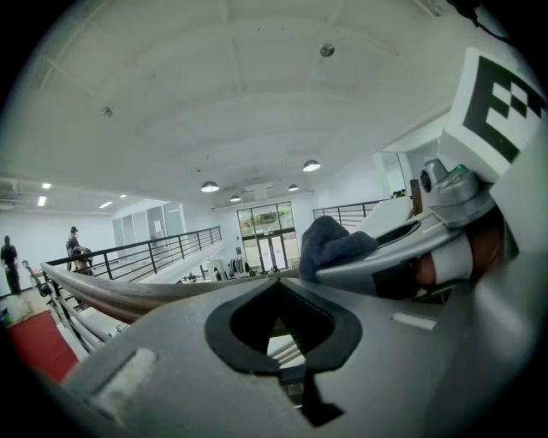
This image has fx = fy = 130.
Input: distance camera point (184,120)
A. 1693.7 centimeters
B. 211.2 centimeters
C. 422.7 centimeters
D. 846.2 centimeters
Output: B.
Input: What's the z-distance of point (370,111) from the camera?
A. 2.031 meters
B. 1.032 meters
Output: A.
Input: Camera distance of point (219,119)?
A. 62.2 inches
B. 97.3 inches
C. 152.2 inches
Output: B.
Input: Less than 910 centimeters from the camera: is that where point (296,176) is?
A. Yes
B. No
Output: A.
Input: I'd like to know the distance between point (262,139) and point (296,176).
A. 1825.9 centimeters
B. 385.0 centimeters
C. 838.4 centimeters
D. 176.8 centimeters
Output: B.
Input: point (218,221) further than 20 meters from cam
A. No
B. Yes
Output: A.
